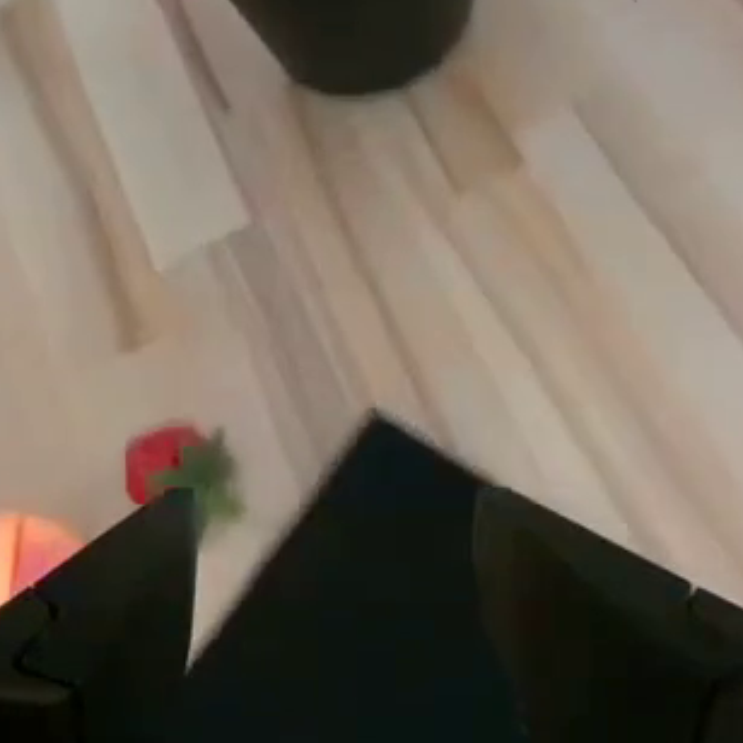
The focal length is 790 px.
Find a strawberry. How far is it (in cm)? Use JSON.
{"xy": [174, 459], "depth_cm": 24.8}
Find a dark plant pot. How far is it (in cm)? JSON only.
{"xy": [358, 8], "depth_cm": 24.6}
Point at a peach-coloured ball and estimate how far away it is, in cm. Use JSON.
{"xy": [8, 548], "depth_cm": 23.7}
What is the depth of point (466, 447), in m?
0.25
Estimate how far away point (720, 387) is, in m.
0.23
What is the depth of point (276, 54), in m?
0.29
